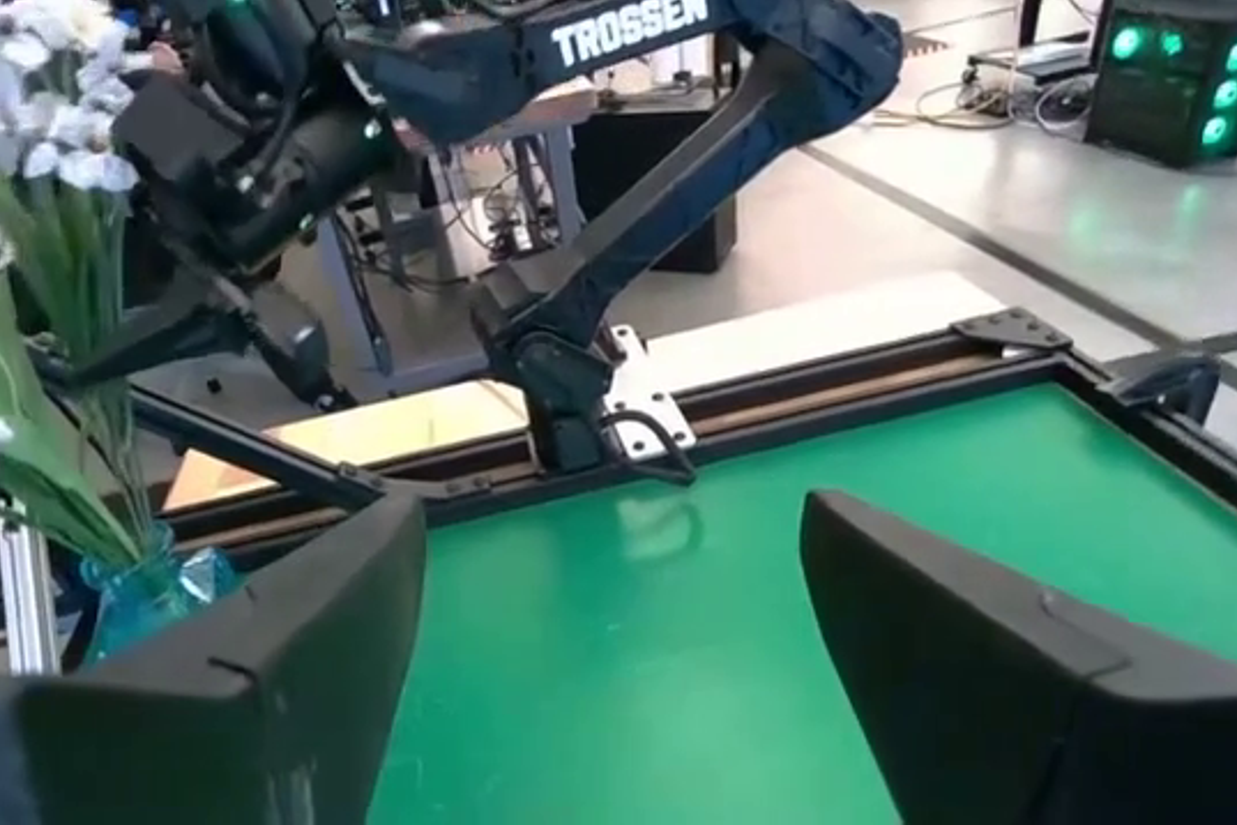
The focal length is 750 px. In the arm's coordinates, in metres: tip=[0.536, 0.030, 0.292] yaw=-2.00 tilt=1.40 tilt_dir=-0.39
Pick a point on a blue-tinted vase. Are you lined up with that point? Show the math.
Blue-tinted vase: at (150, 600)
Where the gripper would land if it went straight down: below the image
Error right in the image ≈ -0.257 m
Error up in the image ≈ 0.200 m
Image right, in the arm's axes = (cos(yaw), sin(yaw)) = (cos(-2.00), sin(-2.00)) = (-0.416, -0.909)
Image up, in the arm's axes = (-sin(yaw), cos(yaw)) = (0.909, -0.416)
Move = error right × image right + error up × image up = -0.257 × (-0.416, -0.909) + 0.200 × (0.909, -0.416) = (0.289, 0.150) m
Target = tip + move = (0.536, 0.030) + (0.289, 0.150) = (0.825, 0.180) m
Length of the move = √(0.289² + 0.150²) = 0.326 m
Lined up (within 0.02 m)? 0.326 ≥ 0.02, so no
